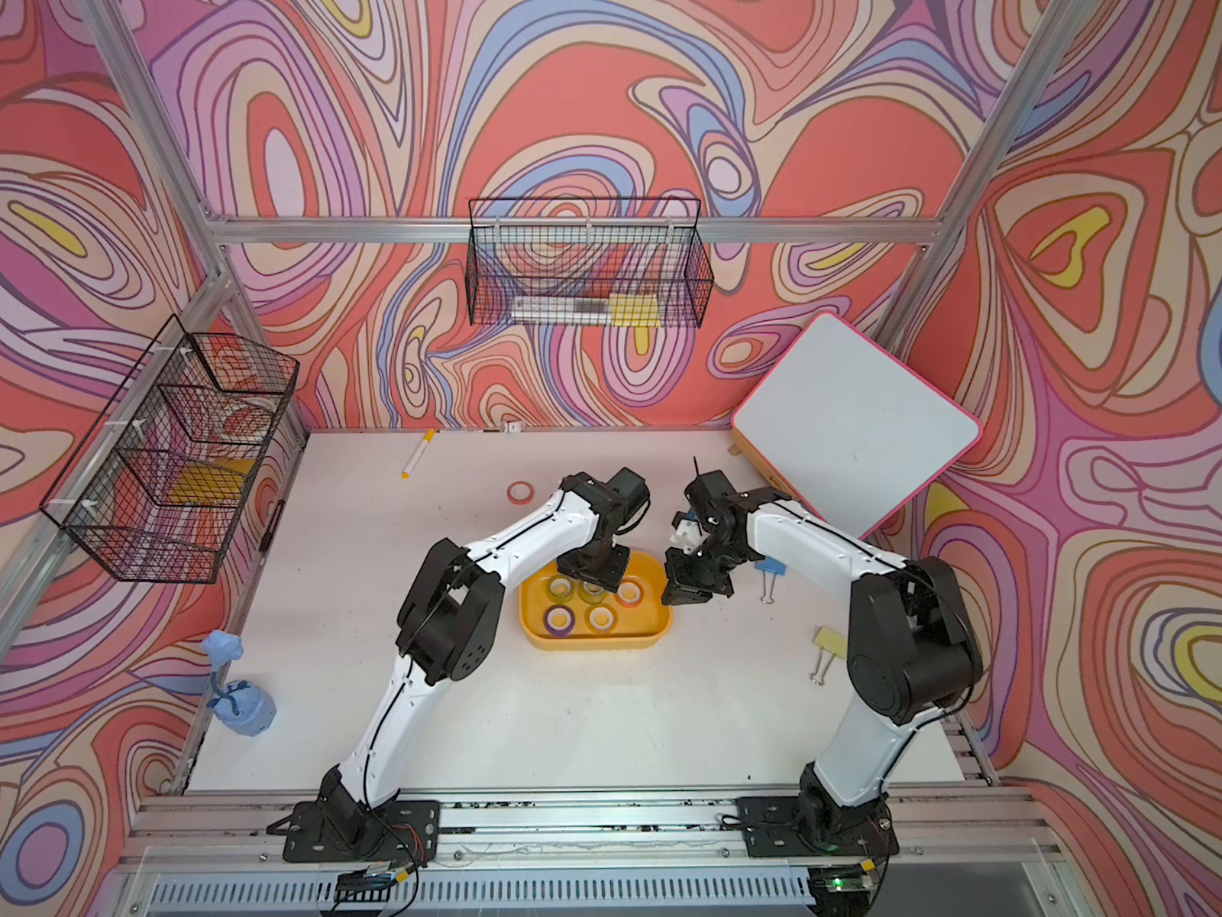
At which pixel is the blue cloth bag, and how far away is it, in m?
(244, 708), 0.777 m
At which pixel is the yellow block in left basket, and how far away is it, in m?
(218, 481), 0.726 m
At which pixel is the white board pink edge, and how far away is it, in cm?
(859, 440), 96.5 cm
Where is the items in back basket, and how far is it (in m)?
(540, 310), 0.833 m
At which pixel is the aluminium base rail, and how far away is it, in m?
(496, 852), 0.736 m
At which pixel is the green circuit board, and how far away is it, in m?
(356, 884), 0.722 m
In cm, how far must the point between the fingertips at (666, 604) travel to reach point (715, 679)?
13.7
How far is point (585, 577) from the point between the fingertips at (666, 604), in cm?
15.2
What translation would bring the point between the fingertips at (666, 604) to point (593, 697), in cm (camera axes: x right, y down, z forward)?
-12.2, 13.3, -4.2
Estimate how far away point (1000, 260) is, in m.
0.813
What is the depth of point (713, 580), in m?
0.798
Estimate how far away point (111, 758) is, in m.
0.728
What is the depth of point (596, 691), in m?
0.876
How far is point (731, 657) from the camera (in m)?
0.911
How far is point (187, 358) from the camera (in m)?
0.827
